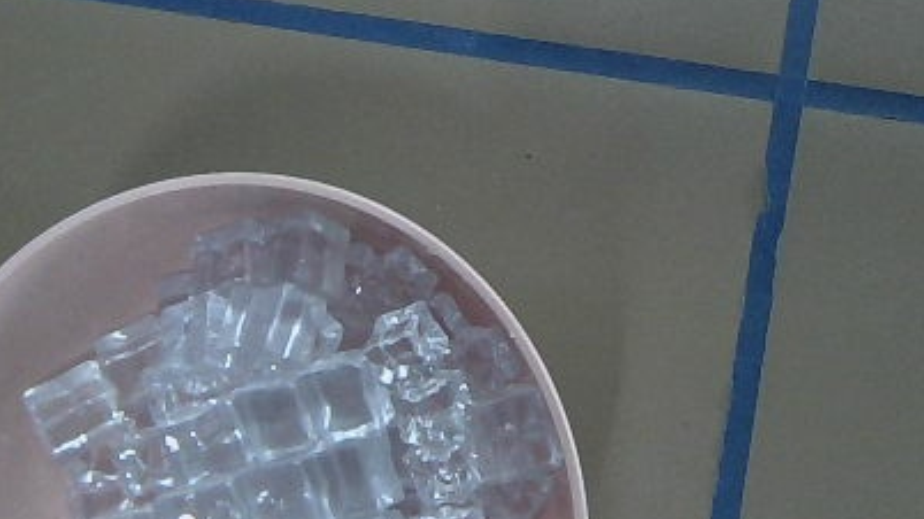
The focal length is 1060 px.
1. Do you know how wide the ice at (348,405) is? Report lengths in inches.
Maybe 0.9 inches.
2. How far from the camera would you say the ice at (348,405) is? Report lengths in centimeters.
32.9 centimeters, roughly.
